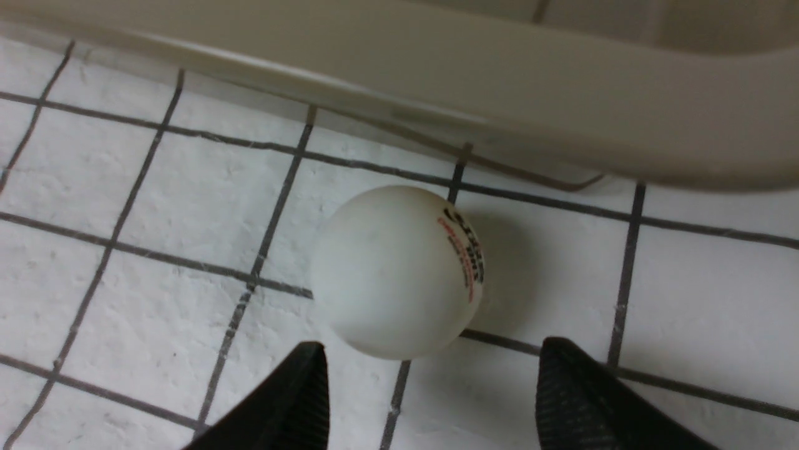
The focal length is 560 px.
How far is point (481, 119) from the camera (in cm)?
6.3
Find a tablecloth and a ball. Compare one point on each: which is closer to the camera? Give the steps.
Tablecloth: at (187, 187), depth ~ 17.0 cm
Ball: at (396, 272), depth ~ 11.4 cm
Comparison: 11.4 < 17.0
Answer: ball
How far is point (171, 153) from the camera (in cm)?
17.5
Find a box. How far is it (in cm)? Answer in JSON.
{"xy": [499, 125], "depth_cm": 6.2}
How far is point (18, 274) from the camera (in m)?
0.170
